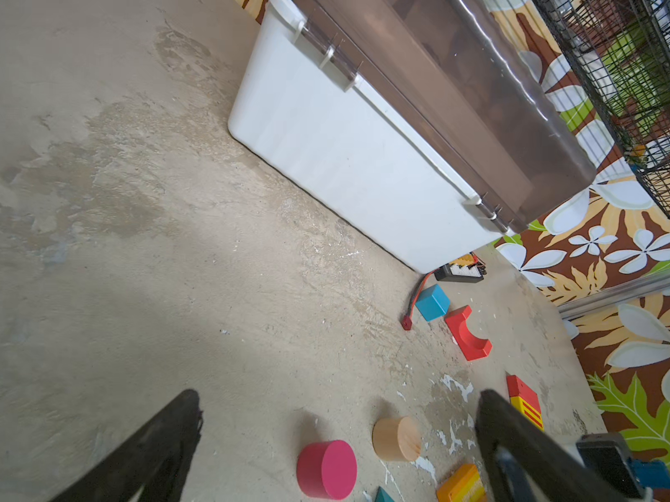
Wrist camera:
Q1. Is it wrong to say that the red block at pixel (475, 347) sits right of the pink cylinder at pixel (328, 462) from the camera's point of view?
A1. no

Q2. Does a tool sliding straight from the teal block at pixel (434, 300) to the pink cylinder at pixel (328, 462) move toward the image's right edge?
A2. no

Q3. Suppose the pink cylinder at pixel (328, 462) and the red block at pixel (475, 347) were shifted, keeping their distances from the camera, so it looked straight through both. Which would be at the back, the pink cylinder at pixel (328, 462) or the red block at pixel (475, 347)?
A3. the red block

